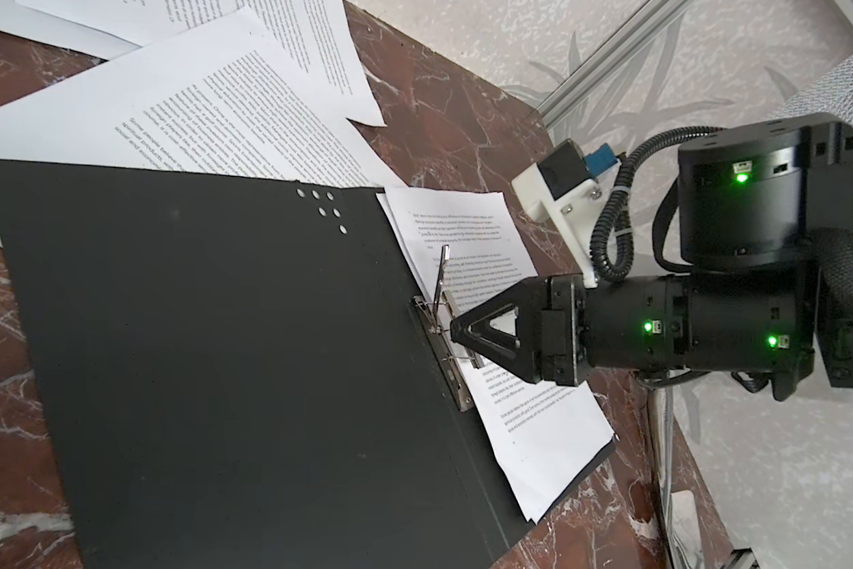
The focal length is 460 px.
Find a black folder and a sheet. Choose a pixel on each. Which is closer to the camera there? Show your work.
Black folder: at (281, 477), depth ~ 26.4 cm
Sheet: at (208, 103), depth ~ 33.8 cm
Compare the depths: 26.4 < 33.8
Closer: black folder
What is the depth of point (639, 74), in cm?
74.0
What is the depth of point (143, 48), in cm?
32.1
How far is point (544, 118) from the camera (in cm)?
83.4
